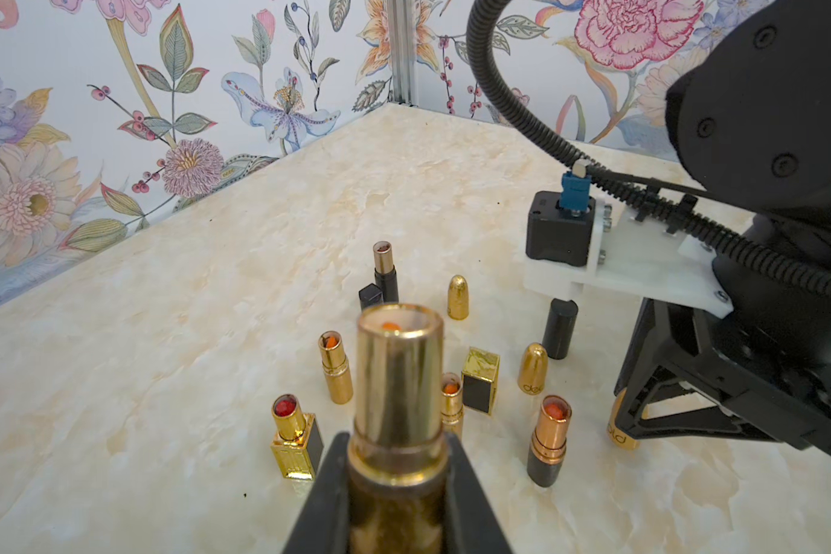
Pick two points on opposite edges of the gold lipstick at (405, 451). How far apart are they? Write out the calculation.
Actual span ≈ 1.8 cm
Endpoints: (348, 451), (447, 451)
Span in the image = 447 - 348 = 99 px
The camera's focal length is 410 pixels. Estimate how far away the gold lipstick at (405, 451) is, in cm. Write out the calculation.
Depth = focal length * actual span / span in the image = 410 * 1.8 / 99 = 7.5 cm
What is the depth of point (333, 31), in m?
0.73
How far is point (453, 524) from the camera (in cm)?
6.9
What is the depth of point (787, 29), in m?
0.11
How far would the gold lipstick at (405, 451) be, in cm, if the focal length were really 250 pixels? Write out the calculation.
Depth = focal length * actual span / span in the image = 250 * 1.8 / 99 = 4.5 cm
